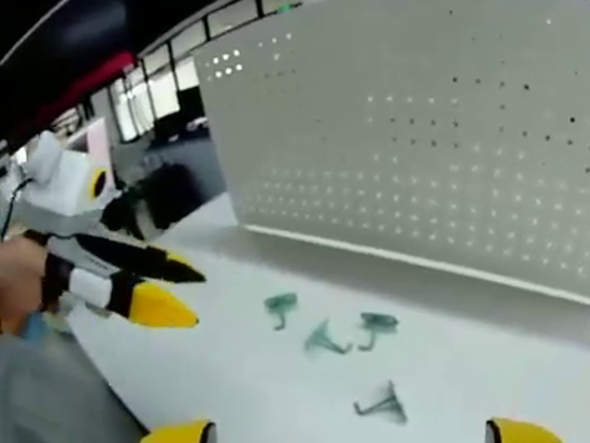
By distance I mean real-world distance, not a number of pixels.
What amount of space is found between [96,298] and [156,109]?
19.489 feet

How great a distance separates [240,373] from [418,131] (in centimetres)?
34.4

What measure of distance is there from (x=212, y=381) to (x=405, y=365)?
0.217m

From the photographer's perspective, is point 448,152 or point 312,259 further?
point 312,259

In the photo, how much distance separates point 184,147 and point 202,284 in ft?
7.648

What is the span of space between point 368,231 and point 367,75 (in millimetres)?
224

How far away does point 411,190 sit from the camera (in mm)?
376

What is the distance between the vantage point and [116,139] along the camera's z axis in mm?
4885

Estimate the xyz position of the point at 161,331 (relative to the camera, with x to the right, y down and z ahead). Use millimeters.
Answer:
(-207, 153, 417)

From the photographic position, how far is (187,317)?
201 mm

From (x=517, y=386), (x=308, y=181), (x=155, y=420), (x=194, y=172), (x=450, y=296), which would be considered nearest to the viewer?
(x=517, y=386)

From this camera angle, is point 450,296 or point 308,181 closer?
point 450,296

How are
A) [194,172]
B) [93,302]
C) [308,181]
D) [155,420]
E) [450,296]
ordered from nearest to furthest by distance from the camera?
[93,302], [155,420], [450,296], [308,181], [194,172]

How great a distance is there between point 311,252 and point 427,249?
18.8 cm

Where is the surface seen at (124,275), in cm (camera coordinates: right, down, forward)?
(-12.2, 3.2, 19.6)

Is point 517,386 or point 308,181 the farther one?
point 308,181

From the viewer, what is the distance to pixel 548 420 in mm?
167

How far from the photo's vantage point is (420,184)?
364 mm

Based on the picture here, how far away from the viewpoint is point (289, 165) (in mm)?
483

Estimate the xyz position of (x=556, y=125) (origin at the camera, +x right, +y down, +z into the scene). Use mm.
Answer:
(254, -115, 225)

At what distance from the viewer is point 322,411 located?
0.836 ft

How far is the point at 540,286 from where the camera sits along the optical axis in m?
0.305

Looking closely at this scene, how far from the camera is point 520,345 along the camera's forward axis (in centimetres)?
25.2
